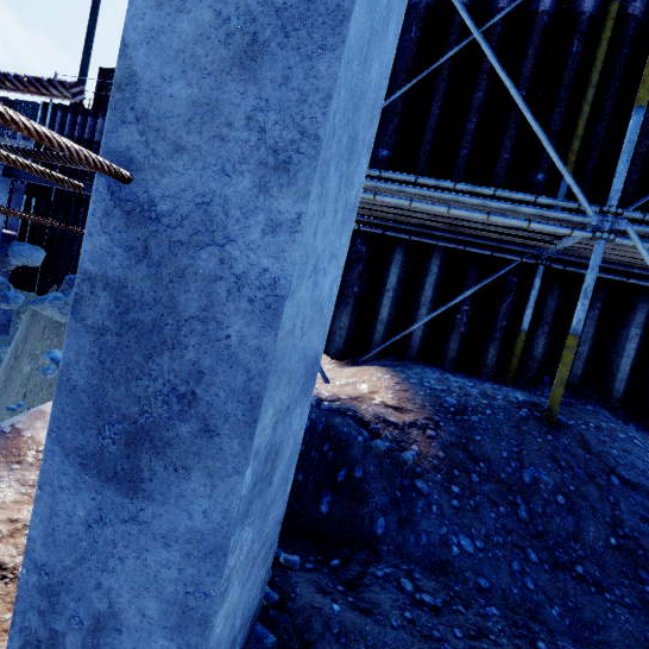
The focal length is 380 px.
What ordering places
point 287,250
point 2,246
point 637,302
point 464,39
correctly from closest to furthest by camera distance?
point 287,250
point 637,302
point 464,39
point 2,246

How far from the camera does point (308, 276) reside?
1.06m

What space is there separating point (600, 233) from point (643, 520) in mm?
2235

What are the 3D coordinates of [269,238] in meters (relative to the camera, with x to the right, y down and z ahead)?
(-0.13, -0.21, 0.93)

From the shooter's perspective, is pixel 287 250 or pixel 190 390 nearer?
pixel 287 250

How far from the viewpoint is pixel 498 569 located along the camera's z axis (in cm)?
223

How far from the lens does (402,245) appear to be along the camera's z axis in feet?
17.1

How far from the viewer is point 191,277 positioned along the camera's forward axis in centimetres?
98

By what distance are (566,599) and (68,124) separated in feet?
68.1

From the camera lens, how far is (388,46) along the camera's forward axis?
132 cm

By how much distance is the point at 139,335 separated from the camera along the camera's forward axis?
1012mm

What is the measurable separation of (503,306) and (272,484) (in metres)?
4.51

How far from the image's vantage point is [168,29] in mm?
987

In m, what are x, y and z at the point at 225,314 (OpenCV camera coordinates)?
(-0.25, -0.02, 0.96)

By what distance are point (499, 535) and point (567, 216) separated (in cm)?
264

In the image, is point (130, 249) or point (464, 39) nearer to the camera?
point (130, 249)

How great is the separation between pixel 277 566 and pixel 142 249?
1.71 meters

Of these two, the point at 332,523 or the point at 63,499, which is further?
the point at 332,523

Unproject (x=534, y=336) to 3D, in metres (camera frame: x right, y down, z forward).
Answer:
(2.70, 0.16, 4.87)

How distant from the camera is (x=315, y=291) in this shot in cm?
118

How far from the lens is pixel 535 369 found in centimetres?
485

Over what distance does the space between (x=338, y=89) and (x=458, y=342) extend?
15.0 ft

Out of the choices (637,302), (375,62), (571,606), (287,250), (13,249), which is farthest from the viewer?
(13,249)
